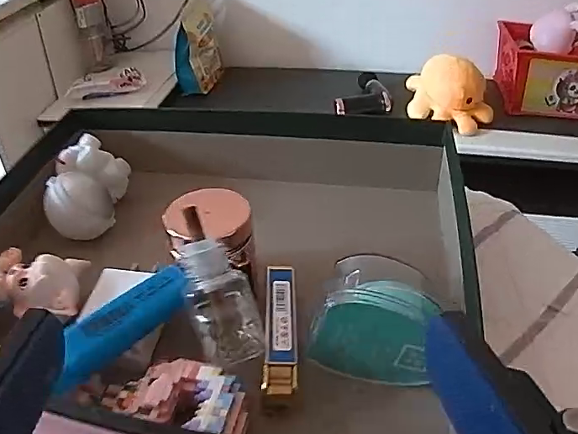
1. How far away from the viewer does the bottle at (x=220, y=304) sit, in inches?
roughly 9.1 in
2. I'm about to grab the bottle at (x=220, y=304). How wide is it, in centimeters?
roughly 3.1 cm
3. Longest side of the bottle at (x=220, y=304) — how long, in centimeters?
roughly 5.9 cm
